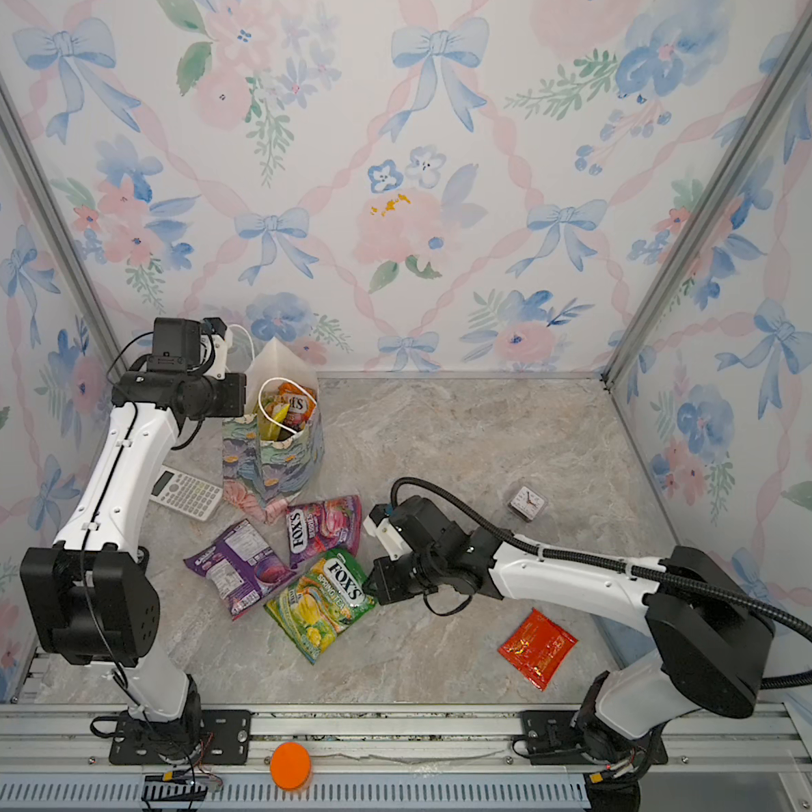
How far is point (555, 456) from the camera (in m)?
1.097
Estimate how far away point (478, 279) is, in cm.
107.0
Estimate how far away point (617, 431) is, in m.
1.131
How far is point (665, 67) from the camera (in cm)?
78.1
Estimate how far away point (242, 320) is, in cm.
115.8
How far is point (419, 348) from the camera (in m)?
1.210
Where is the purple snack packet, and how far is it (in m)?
(241, 565), 0.891 m
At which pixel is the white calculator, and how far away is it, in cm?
(196, 497), 100.1 cm
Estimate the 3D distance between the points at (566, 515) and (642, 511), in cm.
15.1
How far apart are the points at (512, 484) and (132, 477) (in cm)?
78.1
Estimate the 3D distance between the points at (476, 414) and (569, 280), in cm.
33.9
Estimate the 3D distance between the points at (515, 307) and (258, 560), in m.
0.765
